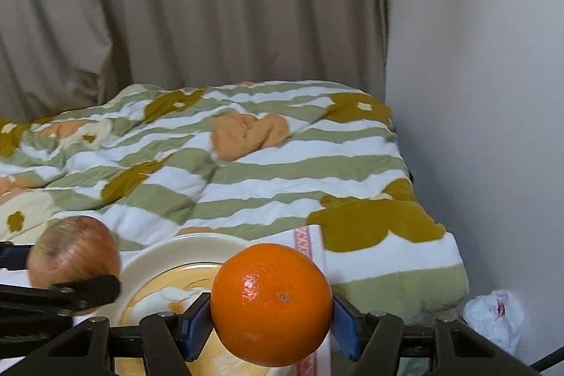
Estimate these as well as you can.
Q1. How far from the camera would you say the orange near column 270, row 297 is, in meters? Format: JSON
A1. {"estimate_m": 0.115}

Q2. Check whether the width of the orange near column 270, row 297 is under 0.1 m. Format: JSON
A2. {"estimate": true}

